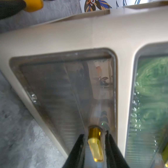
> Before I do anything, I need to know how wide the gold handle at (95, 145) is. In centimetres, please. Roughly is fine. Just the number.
1
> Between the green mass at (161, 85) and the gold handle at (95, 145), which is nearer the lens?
green mass
